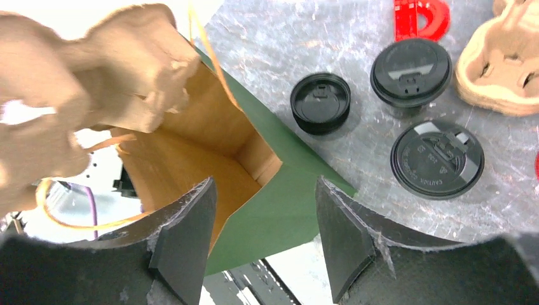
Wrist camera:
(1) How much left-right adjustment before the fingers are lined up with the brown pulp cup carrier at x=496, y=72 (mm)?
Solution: 295 mm right
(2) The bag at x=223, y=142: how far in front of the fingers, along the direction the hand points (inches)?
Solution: 9.0 in
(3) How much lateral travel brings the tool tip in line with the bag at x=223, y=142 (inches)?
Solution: 2.9 in left
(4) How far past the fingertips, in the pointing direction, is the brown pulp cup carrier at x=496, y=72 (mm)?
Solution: 219 mm
